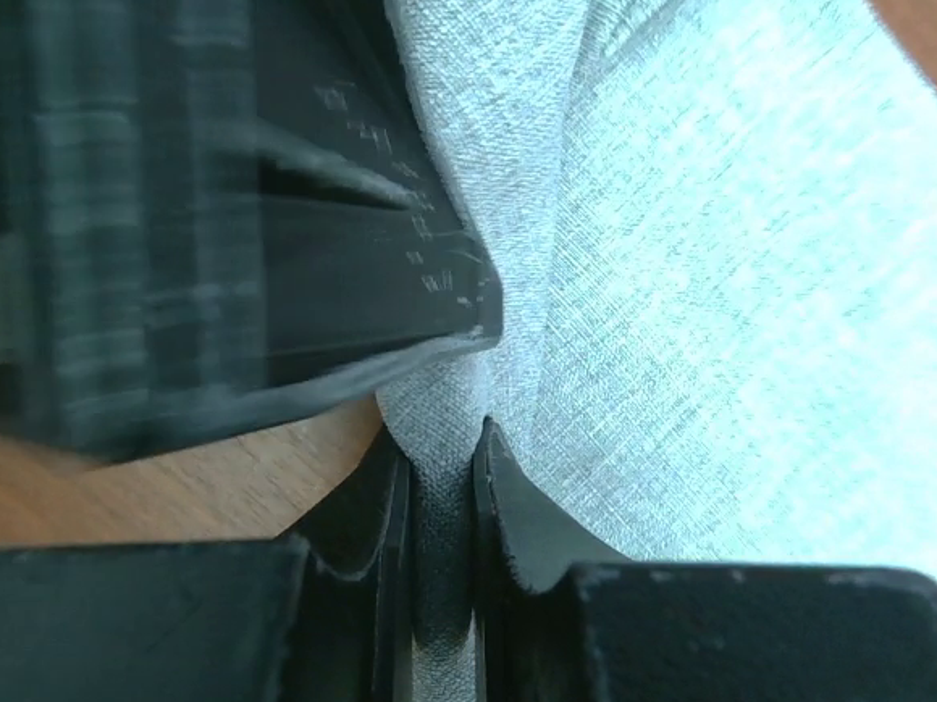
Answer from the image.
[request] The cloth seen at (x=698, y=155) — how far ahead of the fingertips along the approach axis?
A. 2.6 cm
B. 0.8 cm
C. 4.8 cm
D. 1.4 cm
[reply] C. 4.8 cm
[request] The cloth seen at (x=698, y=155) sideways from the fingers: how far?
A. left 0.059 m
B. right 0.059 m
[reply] B. right 0.059 m
